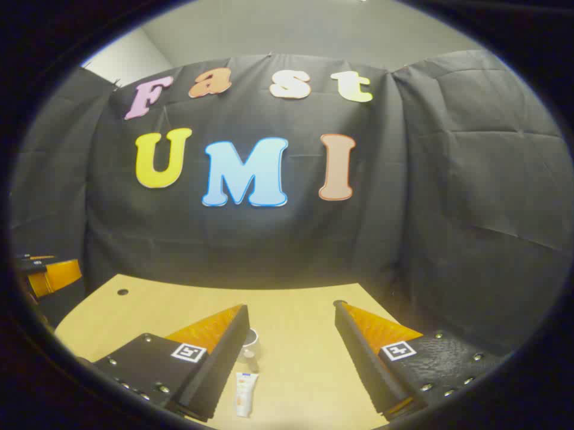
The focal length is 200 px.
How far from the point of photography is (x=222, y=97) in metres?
0.698

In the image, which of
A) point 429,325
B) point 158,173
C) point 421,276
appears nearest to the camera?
point 429,325

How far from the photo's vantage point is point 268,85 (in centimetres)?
71.3

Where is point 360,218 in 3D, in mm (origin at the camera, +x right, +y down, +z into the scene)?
(314, 15, 783)

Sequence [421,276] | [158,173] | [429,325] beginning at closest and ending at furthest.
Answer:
1. [429,325]
2. [421,276]
3. [158,173]

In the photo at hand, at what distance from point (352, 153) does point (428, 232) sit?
19.16 inches

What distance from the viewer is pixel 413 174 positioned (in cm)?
70.2

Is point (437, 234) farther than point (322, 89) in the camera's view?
No

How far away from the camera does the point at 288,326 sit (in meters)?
0.469

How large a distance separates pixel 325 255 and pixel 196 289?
55.3 cm

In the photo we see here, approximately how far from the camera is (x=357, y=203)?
0.775 meters

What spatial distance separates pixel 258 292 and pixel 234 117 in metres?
0.817

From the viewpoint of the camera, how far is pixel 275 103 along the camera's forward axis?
720 mm

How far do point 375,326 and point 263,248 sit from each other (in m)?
0.666

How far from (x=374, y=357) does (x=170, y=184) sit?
0.872 meters

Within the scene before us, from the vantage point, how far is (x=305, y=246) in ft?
2.491

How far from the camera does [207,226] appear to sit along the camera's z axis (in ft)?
2.367

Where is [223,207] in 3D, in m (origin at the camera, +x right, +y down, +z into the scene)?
(-0.246, -0.034, 0.723)

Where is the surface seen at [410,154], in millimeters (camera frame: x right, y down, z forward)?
(567, -325, 717)

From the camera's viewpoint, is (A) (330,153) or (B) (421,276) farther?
(A) (330,153)

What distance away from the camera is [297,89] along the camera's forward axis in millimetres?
727

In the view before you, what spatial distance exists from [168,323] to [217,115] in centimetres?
91.2
